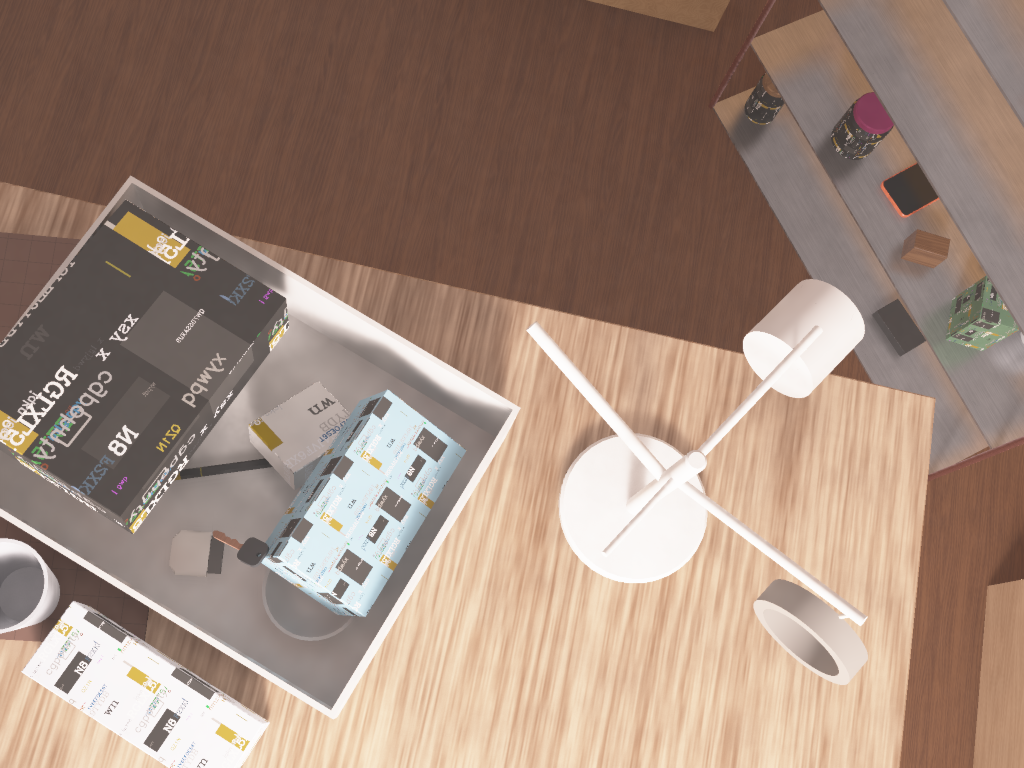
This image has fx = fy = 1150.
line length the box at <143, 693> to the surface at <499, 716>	312 millimetres.
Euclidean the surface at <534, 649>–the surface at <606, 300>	1169 millimetres.
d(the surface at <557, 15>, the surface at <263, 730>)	1691 millimetres.
